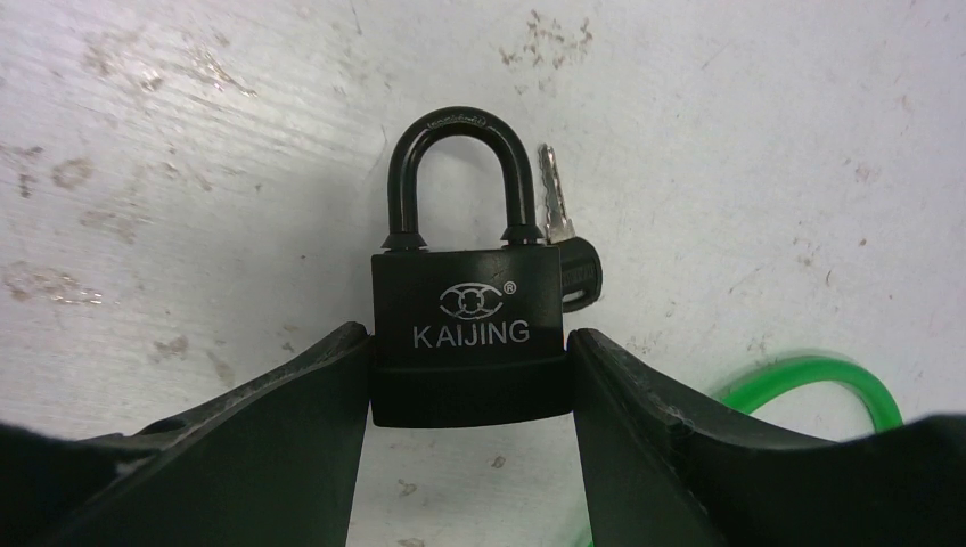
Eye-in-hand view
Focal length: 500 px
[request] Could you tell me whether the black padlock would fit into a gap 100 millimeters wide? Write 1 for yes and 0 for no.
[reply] 1
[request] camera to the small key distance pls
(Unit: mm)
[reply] The depth is 190 millimeters.
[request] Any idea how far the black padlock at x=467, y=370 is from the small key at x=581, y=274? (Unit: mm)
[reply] Roughly 78 millimeters.
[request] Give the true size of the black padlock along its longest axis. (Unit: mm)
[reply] close to 88 millimeters
